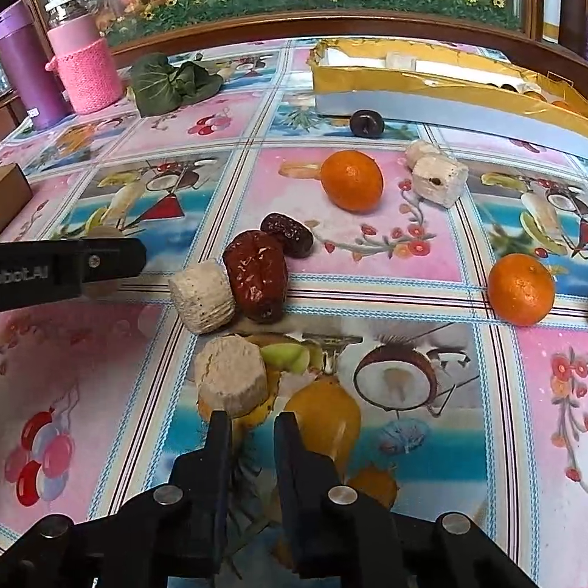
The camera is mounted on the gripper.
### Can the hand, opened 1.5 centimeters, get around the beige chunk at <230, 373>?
No.

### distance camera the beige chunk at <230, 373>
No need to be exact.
About 14 centimeters from the camera.

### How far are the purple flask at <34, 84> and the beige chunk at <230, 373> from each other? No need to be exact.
55 centimeters or so.

